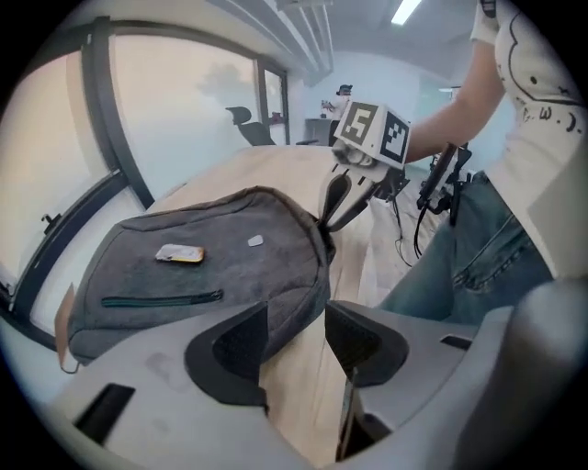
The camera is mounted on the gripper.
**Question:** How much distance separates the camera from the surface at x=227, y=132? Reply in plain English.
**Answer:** The image puts the surface at x=227, y=132 at a depth of 98.0cm.

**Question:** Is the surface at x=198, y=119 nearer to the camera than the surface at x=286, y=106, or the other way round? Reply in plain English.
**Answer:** From the camera's viewpoint, the closer of the surface at x=286, y=106 and the surface at x=198, y=119 is the surface at x=198, y=119.

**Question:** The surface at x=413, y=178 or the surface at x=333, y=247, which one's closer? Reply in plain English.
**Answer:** Between the surface at x=413, y=178 and the surface at x=333, y=247, the nearer to the camera turns out to be the surface at x=333, y=247.

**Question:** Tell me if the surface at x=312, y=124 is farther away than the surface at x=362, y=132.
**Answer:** Yes.

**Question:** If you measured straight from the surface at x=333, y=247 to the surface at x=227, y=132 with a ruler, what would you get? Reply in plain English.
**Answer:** The surface at x=333, y=247 and the surface at x=227, y=132 are 135.9cm apart.

